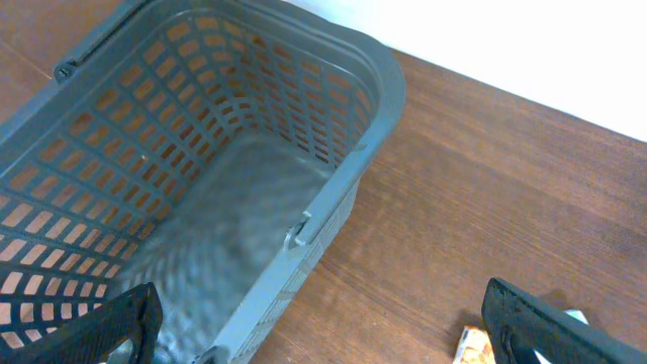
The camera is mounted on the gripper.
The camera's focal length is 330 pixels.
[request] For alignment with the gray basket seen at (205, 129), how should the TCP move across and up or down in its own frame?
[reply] Left by 17.5 cm, down by 7.0 cm
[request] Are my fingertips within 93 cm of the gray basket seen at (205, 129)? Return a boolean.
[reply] True
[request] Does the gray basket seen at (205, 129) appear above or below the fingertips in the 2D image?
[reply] Above
